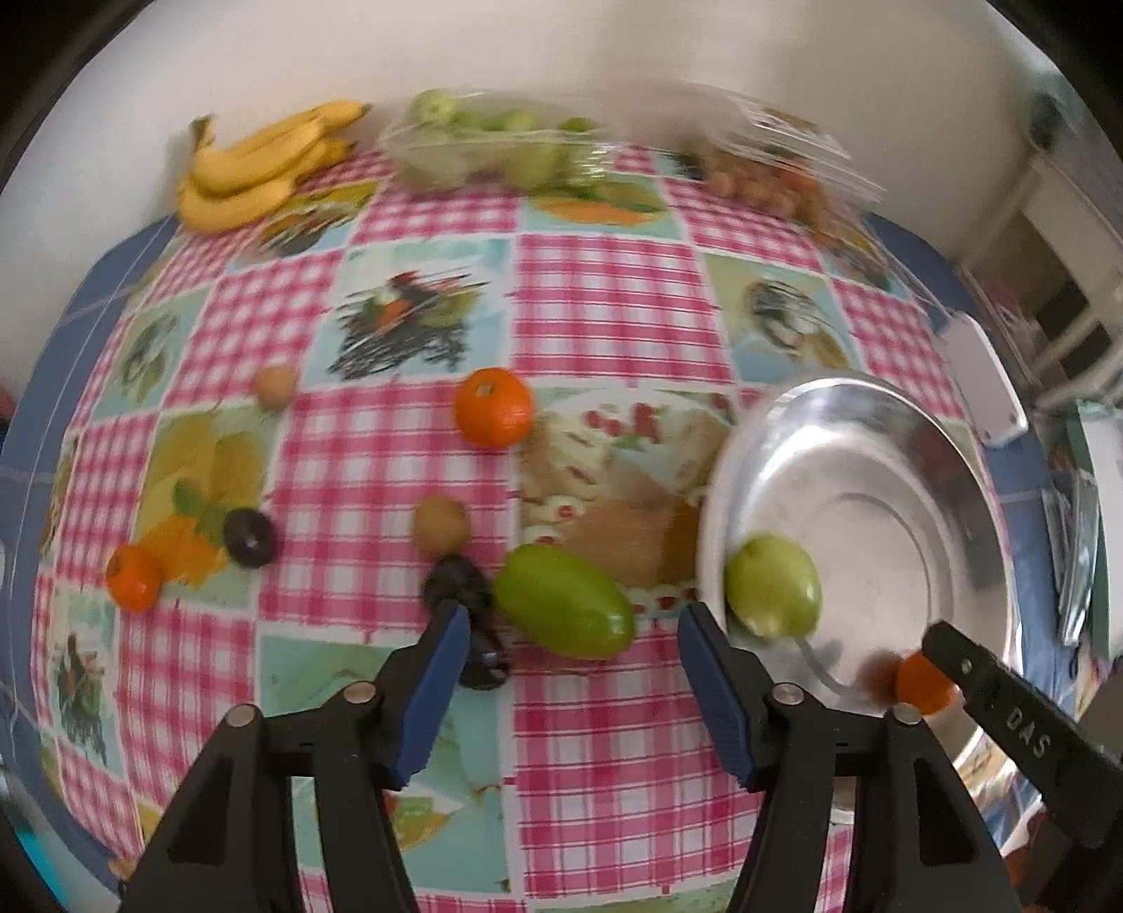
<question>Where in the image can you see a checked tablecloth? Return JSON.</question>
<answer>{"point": [611, 303]}</answer>
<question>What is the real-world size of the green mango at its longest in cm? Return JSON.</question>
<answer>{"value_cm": 5.7}</answer>
